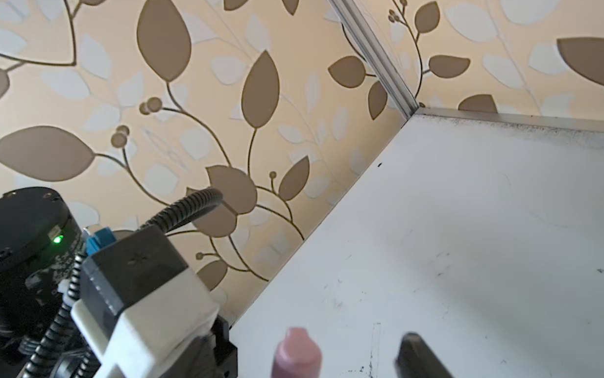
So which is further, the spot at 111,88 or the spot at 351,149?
It's the spot at 351,149.

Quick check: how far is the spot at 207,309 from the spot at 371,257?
Best guess: 48.2 cm.

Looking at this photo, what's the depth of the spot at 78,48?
57.0 cm, roughly.

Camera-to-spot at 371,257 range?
Roughly 58.1 cm from the viewpoint.

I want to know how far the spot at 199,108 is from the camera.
About 66.6 cm from the camera.

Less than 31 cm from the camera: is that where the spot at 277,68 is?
no

